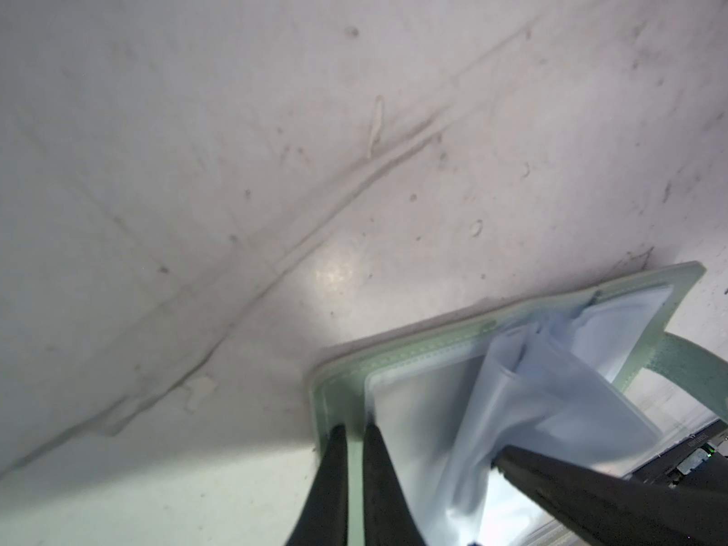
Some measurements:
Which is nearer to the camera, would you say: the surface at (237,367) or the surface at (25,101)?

The surface at (25,101)

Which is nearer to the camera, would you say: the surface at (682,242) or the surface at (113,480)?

The surface at (113,480)

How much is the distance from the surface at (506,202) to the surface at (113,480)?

11 cm

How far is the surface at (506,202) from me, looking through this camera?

8 cm

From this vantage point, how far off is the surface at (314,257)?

6 cm

